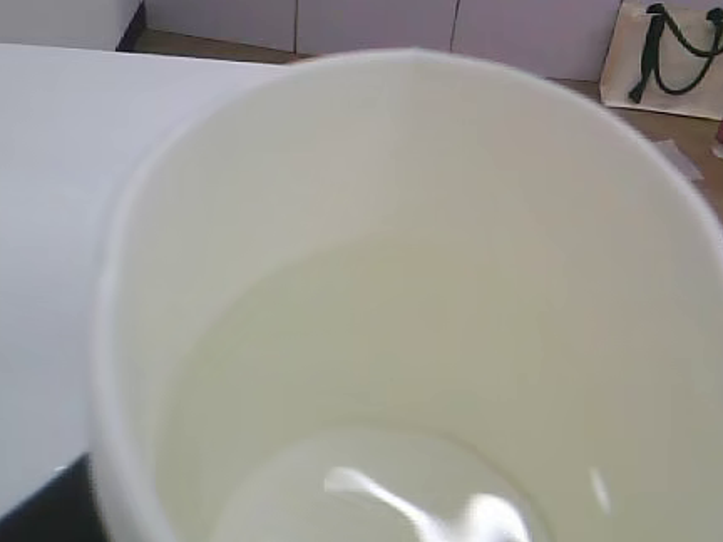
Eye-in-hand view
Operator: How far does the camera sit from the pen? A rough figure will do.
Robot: Not in view.
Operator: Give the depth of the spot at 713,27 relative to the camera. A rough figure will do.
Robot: 2.1 meters.
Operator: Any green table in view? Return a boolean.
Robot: False
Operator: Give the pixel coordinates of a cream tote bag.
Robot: 680,61
